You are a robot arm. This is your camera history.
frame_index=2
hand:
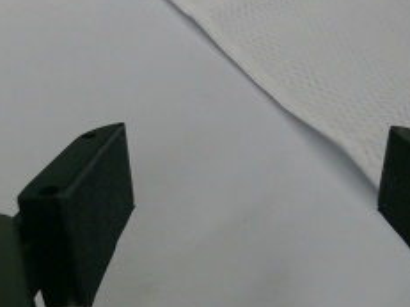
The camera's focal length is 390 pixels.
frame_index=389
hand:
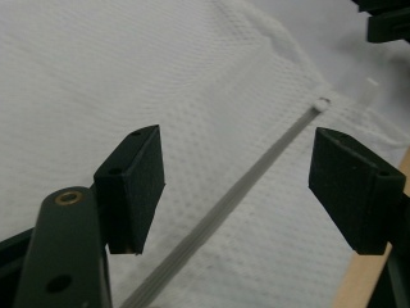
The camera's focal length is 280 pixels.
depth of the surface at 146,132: 10 centimeters
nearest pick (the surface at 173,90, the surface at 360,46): The surface at 173,90
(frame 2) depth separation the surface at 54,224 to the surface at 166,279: 10 centimeters
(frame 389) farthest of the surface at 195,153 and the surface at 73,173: The surface at 195,153
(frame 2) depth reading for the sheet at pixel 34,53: 27 centimeters
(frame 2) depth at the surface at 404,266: 18 centimeters
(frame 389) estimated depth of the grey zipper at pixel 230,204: 18 centimeters
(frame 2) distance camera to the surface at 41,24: 29 centimeters
